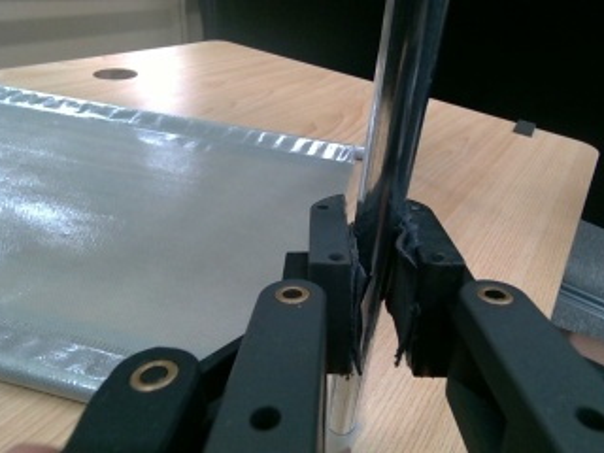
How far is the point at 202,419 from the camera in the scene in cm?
6.2

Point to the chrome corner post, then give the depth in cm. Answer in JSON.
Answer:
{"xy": [393, 142], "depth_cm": 8.3}

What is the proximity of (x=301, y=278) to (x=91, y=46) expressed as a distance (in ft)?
6.217

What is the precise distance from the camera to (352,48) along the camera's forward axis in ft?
4.135

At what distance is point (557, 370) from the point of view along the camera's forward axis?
0.054m

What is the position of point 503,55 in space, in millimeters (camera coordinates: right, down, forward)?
(502, -426, 987)

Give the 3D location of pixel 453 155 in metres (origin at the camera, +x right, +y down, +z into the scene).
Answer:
(0.146, -0.068, 0.383)

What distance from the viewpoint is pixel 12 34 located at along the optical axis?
1.437 meters

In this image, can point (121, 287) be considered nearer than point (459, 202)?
Yes

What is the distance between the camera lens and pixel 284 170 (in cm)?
33.2

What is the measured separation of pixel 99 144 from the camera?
346mm

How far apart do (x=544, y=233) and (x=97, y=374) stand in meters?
0.286

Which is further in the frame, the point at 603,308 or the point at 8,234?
the point at 603,308

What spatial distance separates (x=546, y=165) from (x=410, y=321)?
1.247 feet

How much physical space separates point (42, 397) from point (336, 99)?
42.1cm

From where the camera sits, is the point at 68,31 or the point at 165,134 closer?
the point at 165,134

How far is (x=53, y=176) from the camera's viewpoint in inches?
11.83

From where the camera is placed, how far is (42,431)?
0.505 feet
